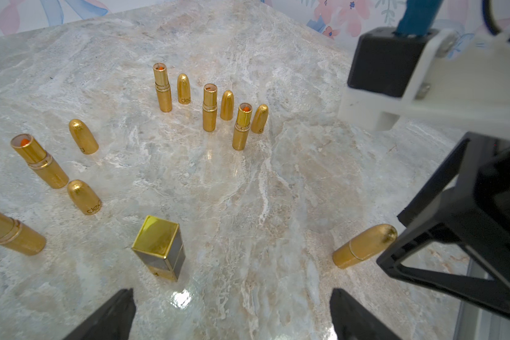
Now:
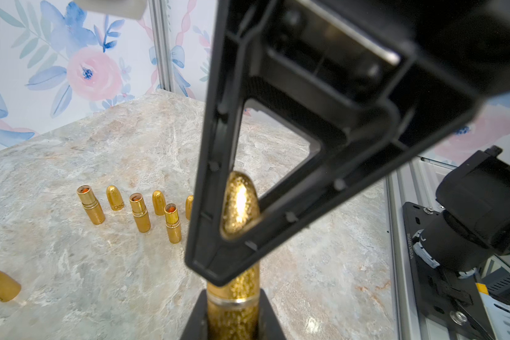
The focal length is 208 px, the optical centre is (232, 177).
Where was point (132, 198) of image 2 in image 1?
[207, 88]
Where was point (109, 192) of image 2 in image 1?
[180, 81]
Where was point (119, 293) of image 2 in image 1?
[182, 177]
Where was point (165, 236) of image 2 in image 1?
[228, 140]
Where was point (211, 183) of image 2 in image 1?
moved
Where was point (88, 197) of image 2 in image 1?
[162, 77]
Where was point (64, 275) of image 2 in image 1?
[134, 148]
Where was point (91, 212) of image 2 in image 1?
[161, 96]
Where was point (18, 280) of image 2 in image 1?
[96, 139]
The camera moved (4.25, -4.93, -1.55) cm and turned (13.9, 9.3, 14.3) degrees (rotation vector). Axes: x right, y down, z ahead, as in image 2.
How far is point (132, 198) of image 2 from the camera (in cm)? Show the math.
In image 1: (207, 88)
Lens distortion: small, but non-square pixels can throw off triangulation
Depth ≈ 28.0 cm
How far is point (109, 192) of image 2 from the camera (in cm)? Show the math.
In image 1: (180, 81)
Lens distortion: small, but non-square pixels can throw off triangulation
Depth ≈ 31.6 cm
